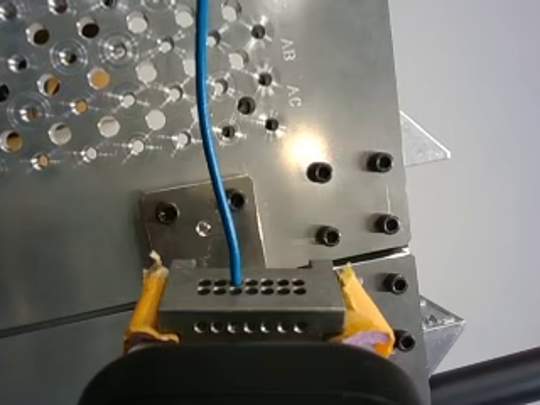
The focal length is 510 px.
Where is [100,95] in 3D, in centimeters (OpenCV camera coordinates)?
(-7.1, -4.5, 21.2)

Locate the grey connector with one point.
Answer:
(250, 306)

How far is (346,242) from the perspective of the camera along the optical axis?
24.5 centimetres

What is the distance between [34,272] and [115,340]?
0.046 metres

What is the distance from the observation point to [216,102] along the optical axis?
22.4cm

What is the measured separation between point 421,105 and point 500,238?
0.094 metres

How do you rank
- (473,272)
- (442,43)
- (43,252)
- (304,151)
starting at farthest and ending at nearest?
1. (473,272)
2. (442,43)
3. (304,151)
4. (43,252)

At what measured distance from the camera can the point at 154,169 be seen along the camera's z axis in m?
0.220

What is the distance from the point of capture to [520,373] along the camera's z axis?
0.318 m

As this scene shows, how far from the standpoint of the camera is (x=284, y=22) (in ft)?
0.744

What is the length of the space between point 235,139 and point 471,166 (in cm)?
14.0

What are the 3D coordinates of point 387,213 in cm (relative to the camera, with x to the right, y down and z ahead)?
(5.6, 0.5, 24.9)

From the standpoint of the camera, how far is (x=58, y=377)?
22.0cm

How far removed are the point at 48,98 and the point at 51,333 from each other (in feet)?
0.331

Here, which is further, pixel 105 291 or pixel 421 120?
pixel 421 120

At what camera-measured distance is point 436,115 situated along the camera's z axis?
27.7 centimetres

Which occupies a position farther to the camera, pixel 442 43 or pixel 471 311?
pixel 471 311

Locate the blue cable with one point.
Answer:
(206, 127)

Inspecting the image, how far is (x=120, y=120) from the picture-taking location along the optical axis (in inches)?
8.46
